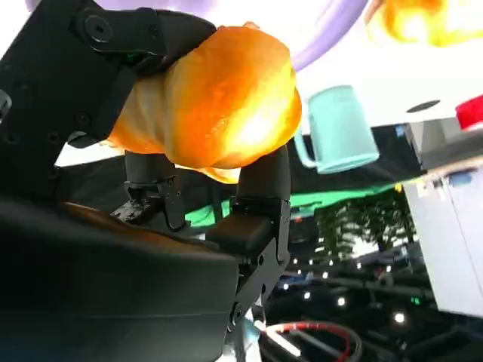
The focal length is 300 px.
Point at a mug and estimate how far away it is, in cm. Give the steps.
Pixel: (341, 133)
Endpoints: (317, 93), (344, 170)
Size in pixels = sqrt((344 - 317)^2 + (170 - 93)^2) = 82 px
Physical size ≈ 10.5 cm
Distance = focal length * physical size / size in pixels = 300 * 10.5 / 82 = 38.4 cm
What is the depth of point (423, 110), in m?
0.54
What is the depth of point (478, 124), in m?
0.54
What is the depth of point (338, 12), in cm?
20.1
